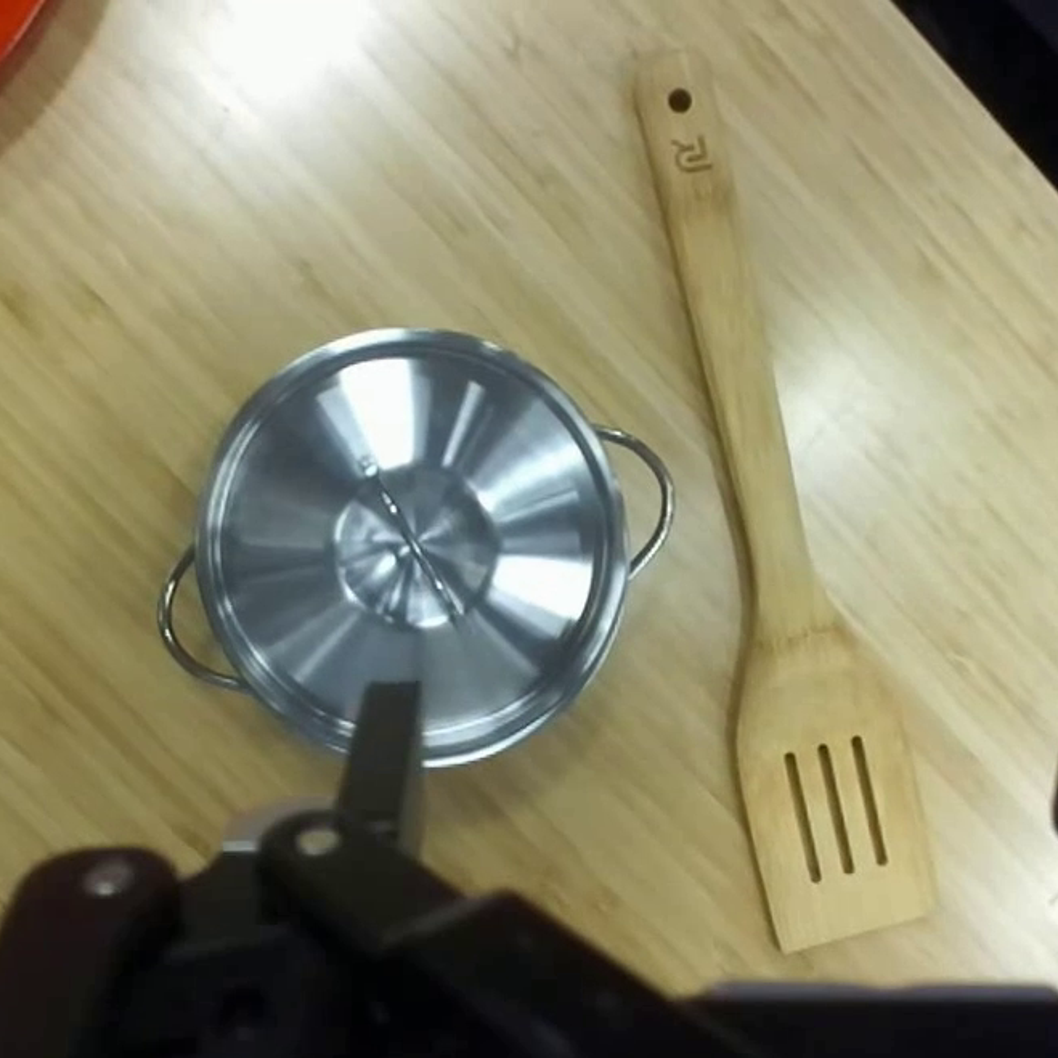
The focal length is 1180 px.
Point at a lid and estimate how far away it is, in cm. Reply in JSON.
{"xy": [413, 503], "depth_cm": 32.3}
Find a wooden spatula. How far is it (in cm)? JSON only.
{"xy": [827, 781], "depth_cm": 40.0}
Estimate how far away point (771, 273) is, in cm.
38.9
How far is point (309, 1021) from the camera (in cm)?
11.6
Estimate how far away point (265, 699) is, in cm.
33.1
